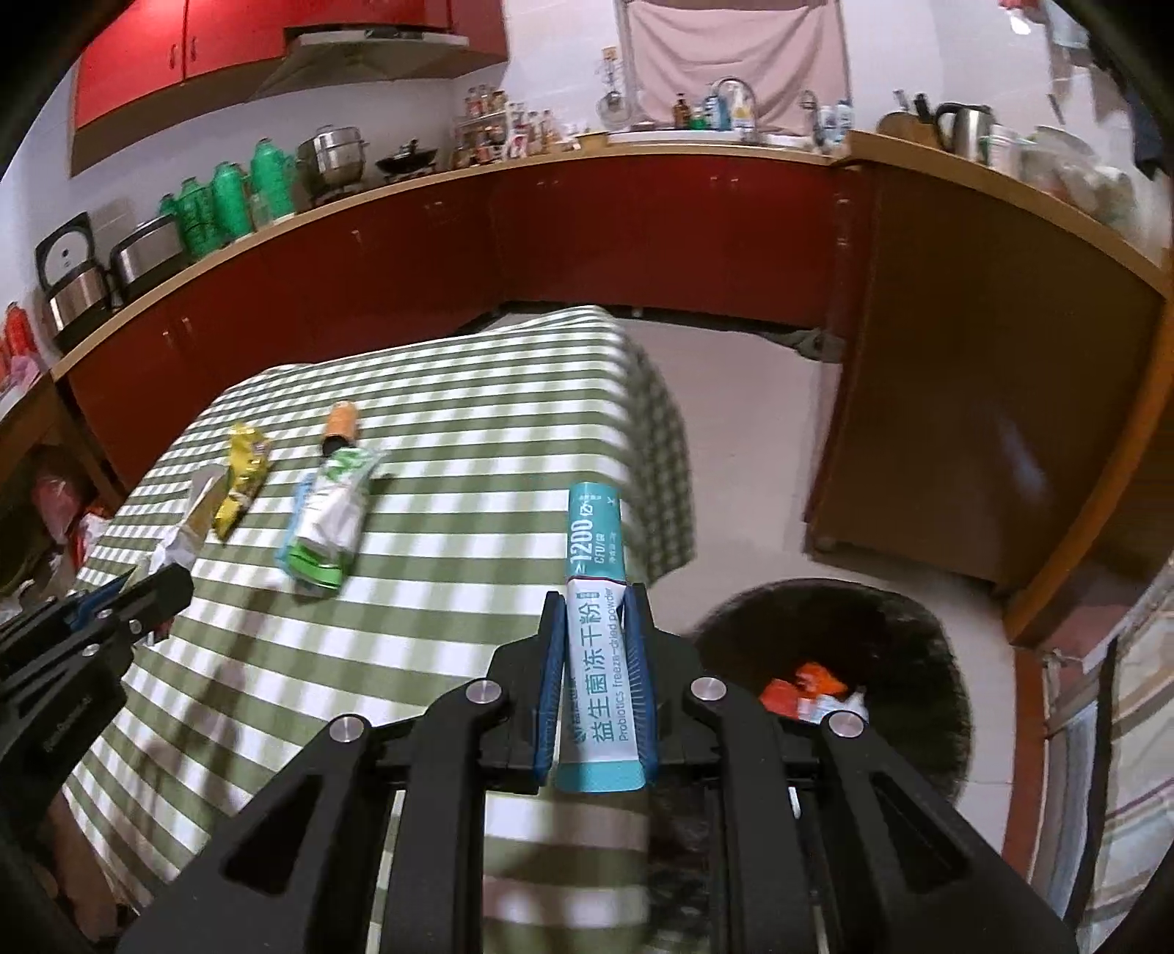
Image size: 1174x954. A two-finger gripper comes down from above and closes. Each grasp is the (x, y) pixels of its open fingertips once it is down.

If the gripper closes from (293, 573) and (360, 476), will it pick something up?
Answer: No

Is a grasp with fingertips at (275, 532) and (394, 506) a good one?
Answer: Yes

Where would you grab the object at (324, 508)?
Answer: [[281, 524], [384, 515]]

